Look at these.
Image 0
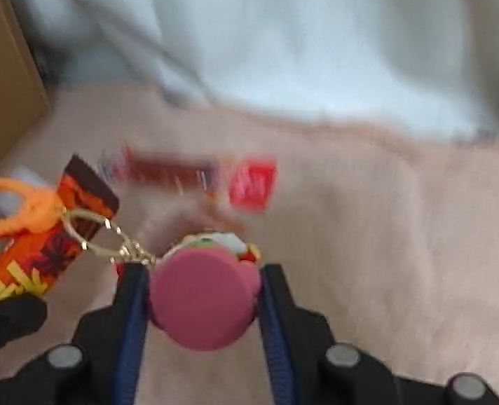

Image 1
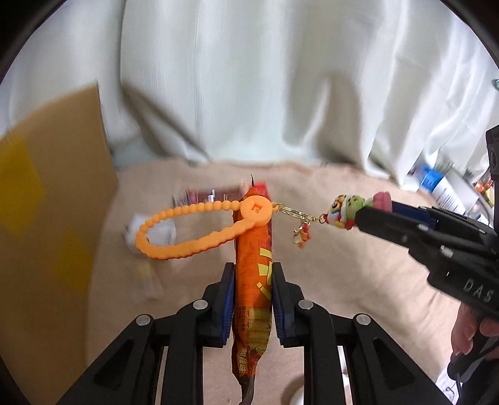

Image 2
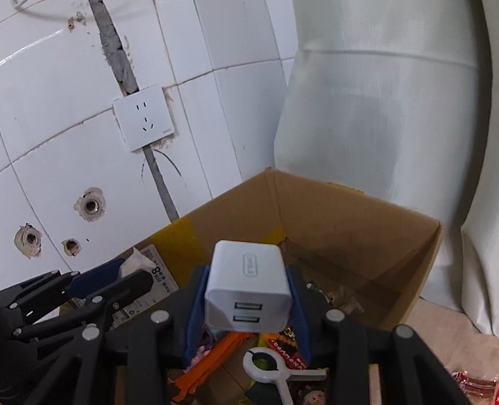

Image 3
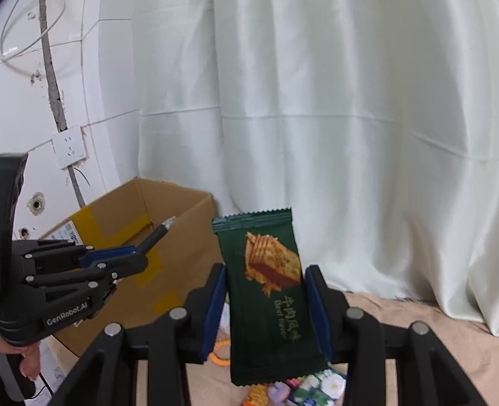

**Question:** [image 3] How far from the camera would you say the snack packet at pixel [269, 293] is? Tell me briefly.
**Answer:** That's 10.4cm.

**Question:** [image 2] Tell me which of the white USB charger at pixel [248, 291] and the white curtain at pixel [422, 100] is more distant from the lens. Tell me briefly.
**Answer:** The white curtain, I'd say.

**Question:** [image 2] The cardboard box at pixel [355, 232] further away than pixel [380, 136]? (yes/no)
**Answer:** Yes.

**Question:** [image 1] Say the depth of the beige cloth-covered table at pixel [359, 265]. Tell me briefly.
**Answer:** Close to 21.1cm.

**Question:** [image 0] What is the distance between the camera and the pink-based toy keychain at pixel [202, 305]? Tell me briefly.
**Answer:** I'd estimate 10.6cm.

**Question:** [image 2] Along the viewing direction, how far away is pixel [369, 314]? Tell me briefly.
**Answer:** 25.7cm from the camera.

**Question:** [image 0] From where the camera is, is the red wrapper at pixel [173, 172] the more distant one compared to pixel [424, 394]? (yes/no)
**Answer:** Yes.

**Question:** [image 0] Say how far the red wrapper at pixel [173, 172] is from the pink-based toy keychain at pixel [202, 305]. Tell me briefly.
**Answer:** Straight line: 18.8cm.

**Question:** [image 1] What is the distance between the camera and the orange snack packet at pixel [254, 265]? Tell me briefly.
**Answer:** Roughly 9.9cm from the viewpoint.

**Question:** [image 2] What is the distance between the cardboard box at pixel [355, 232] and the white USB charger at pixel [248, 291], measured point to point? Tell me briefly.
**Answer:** Best guess: 19.6cm.

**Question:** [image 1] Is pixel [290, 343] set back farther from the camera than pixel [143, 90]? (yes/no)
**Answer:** No.

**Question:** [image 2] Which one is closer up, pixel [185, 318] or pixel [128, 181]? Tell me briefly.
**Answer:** Pretty sure it's pixel [185, 318].

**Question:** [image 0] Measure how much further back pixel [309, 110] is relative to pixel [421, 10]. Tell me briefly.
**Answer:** 7.0cm farther.

